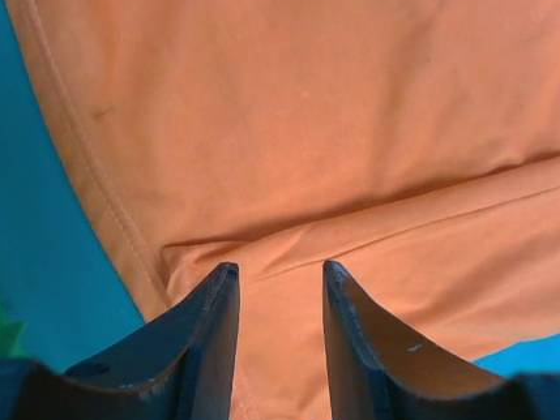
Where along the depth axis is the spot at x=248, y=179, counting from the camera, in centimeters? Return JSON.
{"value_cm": 23.3}
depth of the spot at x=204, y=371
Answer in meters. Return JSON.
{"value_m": 0.082}
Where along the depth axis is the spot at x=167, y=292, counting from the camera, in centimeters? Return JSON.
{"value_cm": 23.9}
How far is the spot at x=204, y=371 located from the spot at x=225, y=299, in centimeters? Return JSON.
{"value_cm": 3.3}
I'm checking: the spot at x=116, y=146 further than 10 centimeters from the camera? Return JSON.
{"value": true}
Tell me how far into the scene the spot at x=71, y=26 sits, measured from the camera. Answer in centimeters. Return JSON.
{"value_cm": 19.3}
